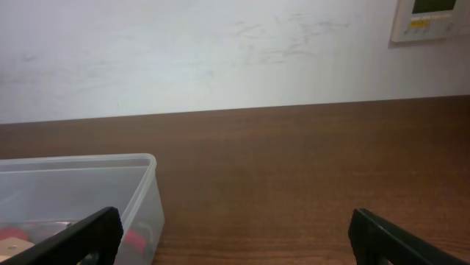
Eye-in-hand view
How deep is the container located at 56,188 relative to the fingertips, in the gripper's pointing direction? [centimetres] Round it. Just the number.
18
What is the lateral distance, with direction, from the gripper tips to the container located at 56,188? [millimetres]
233 to the left
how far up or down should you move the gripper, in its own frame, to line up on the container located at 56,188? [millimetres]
126 down
